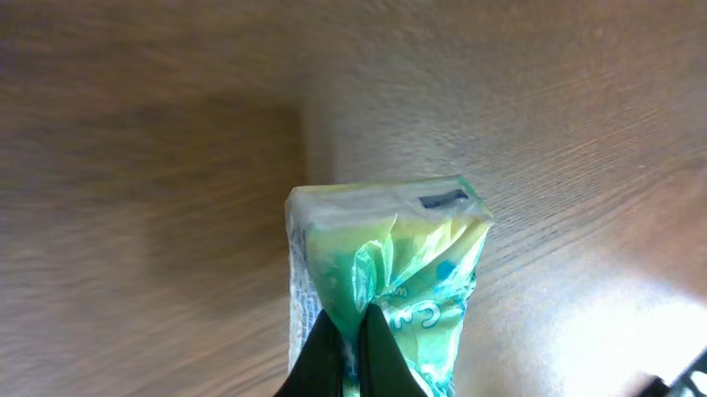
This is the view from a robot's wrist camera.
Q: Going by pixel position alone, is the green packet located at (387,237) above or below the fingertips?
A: Above
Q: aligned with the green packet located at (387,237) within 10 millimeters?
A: No
